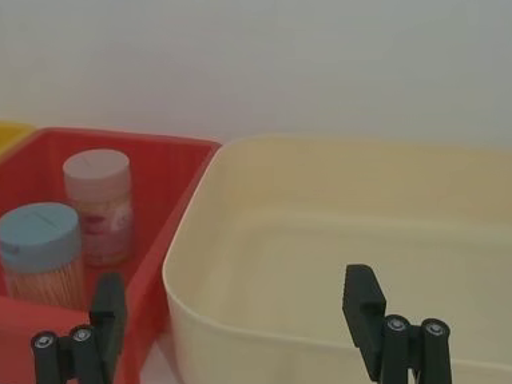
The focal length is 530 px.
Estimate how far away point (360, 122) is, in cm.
50.7
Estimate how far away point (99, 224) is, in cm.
39.4
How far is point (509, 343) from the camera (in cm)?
34.2
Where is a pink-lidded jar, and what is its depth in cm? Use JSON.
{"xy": [98, 182], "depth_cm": 37.9}
